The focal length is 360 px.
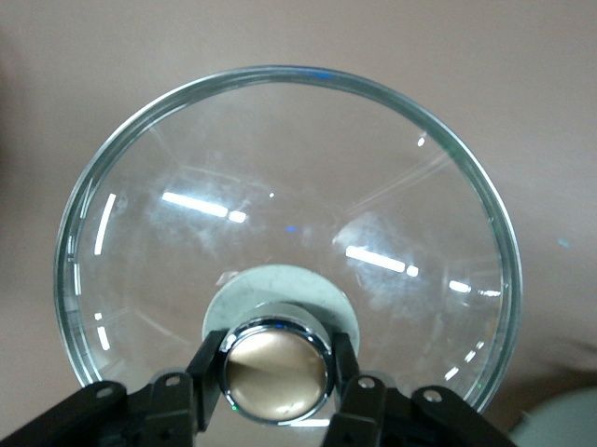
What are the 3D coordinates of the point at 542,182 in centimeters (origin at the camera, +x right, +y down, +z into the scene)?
(24.6, -4.7, 36.6)

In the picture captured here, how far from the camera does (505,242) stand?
17.8cm

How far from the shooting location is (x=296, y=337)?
127mm

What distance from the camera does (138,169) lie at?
208 mm

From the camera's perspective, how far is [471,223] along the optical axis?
0.327 m

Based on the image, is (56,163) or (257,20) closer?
(257,20)

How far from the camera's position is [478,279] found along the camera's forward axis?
0.990 ft

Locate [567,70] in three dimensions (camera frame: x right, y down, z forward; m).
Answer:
(0.256, -0.152, 0.345)

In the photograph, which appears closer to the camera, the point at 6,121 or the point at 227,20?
the point at 227,20

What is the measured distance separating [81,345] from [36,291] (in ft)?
1.216

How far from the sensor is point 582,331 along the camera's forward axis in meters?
0.387

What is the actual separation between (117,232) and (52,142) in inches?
12.63

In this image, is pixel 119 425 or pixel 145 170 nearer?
pixel 119 425

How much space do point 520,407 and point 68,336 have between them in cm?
46.0

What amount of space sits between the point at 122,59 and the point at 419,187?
0.352m

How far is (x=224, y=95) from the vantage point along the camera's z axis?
27.9 centimetres

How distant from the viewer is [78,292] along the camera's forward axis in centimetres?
19.0
